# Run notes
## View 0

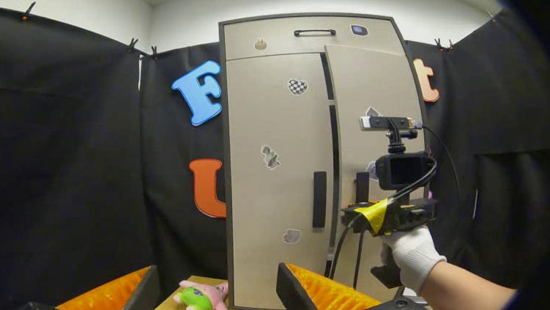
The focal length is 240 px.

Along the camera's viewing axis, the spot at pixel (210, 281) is 96 cm out.
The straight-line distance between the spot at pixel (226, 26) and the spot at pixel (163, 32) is 128 cm.
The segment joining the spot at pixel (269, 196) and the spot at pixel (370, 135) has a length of 30 cm.
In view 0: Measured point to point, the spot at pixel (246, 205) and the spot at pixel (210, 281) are 72 cm apart.
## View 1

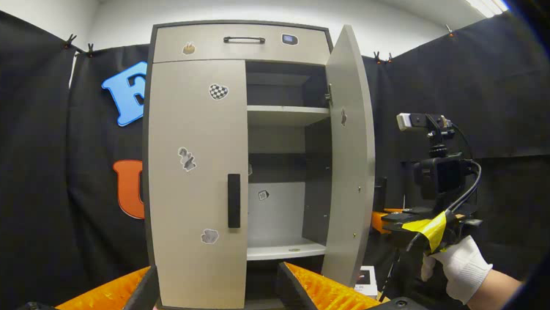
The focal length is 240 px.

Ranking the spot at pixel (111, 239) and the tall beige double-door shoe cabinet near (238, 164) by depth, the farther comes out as the spot at pixel (111, 239).
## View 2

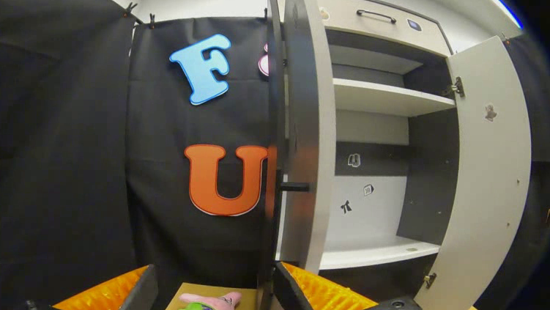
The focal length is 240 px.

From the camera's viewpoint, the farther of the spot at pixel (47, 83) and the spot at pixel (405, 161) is the spot at pixel (405, 161).
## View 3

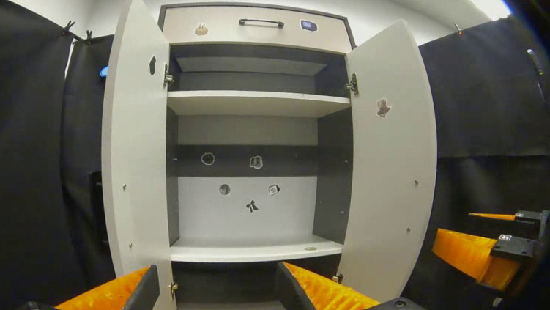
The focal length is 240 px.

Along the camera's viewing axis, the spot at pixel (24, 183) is 47 cm out.
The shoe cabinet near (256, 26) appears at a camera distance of 52 cm.
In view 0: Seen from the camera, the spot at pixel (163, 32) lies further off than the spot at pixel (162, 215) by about 42 cm.
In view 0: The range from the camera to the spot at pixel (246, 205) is 56 cm.
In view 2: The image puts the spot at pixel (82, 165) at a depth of 56 cm.
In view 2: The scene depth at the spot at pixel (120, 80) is 72 cm.
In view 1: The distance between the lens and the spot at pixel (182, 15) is 130 cm.
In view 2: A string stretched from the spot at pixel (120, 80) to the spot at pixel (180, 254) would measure 84 cm.
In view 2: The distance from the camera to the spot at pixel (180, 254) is 82 cm.
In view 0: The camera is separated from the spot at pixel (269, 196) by 55 cm.
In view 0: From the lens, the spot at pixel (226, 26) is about 58 cm away.
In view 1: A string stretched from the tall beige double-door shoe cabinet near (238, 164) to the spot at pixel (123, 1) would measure 195 cm.
